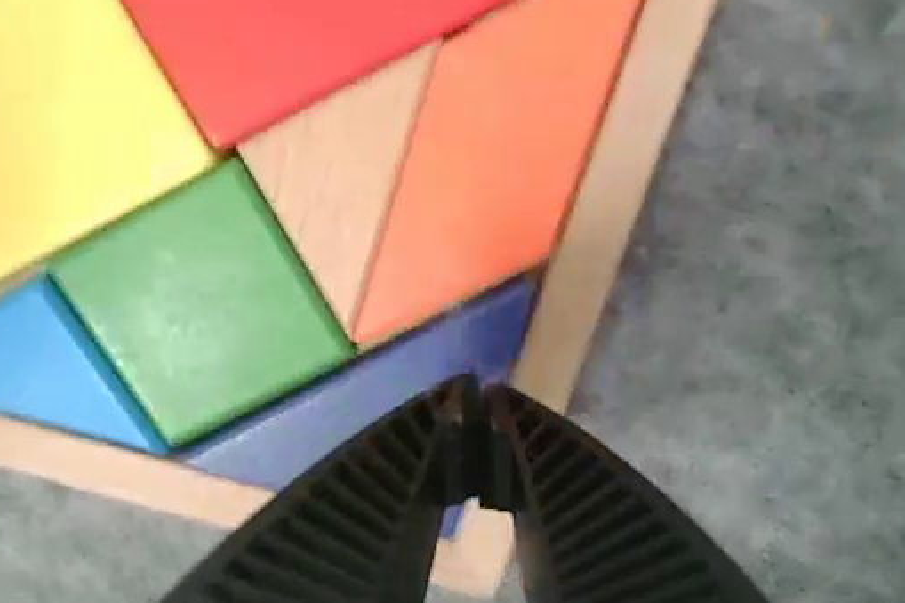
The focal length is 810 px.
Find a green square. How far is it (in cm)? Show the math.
Location: (194, 292)
Edge pixels: (142, 210), (260, 405)
Size in the image = √((260 − 142)² + (405 − 210)²) = 228 px
Real size ≈ 3.6 cm
Depth = focal length × real size / size in the image = 810 × 3.6 / 228 = 12.8 cm
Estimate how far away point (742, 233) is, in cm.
13.4
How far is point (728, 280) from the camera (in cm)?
13.6
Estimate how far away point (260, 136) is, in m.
0.122
